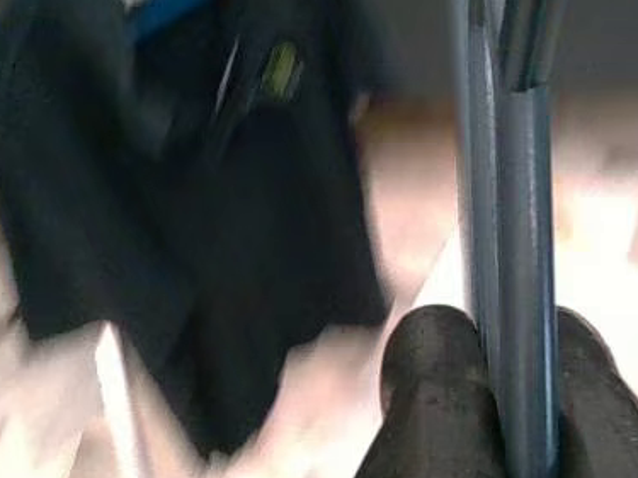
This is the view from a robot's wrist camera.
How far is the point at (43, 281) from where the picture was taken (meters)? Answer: Somewhere near 0.574m.
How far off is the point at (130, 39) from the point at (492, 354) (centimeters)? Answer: Roughly 53.1cm in a straight line.
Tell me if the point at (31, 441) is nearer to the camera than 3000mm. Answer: yes
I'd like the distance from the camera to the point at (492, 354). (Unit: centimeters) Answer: About 6.7cm from the camera.
